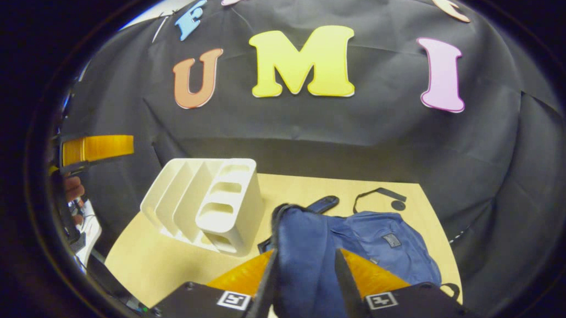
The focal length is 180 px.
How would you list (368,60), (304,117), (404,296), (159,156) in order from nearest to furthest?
(404,296), (368,60), (304,117), (159,156)

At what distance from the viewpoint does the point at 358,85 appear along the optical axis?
52.4 cm

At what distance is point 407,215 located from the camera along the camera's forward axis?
0.498 metres

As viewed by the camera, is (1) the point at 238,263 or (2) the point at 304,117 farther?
(2) the point at 304,117

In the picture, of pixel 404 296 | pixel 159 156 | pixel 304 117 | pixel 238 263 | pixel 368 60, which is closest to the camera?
pixel 404 296

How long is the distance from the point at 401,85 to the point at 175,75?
972 mm

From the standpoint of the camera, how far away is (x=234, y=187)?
47.2 centimetres

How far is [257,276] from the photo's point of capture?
87 mm

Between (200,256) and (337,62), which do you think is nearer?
(200,256)

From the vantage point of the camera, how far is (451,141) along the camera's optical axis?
0.459 m

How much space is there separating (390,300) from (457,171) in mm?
813

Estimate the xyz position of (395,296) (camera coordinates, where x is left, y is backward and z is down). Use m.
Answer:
(-0.049, -0.045, 0.067)

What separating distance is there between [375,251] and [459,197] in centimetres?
63.0

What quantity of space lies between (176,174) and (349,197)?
0.609 meters

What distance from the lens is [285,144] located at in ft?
2.352

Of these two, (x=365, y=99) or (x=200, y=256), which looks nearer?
(x=200, y=256)

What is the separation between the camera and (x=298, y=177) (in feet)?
2.579

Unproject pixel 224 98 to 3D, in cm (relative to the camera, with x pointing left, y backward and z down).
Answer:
(24.9, -70.6, -30.1)

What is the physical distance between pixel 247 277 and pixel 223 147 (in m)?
0.786

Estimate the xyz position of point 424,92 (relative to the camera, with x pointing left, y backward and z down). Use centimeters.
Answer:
(-44.2, -42.4, -27.8)

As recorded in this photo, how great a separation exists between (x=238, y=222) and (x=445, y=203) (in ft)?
2.953

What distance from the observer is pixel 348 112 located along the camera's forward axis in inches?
22.77

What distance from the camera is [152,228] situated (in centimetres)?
54.7
